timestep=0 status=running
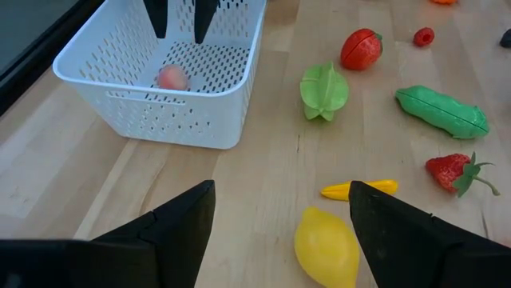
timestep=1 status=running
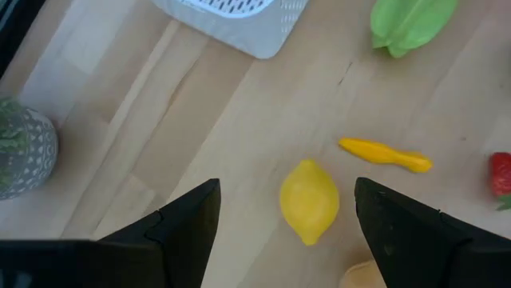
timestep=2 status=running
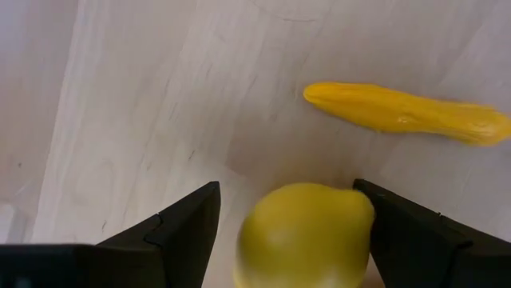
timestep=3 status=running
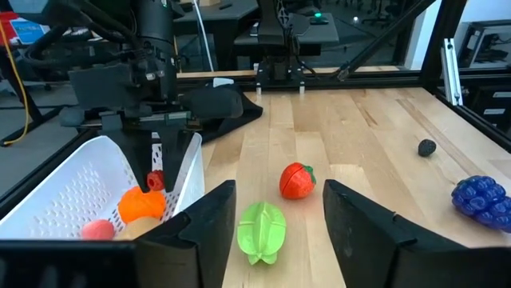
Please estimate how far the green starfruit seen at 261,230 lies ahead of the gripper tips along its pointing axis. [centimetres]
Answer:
11.2 centimetres
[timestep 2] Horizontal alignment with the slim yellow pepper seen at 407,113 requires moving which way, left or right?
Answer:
right
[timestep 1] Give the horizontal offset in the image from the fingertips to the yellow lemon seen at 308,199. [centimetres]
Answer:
2.4 centimetres right
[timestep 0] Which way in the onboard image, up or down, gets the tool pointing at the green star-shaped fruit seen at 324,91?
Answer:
up
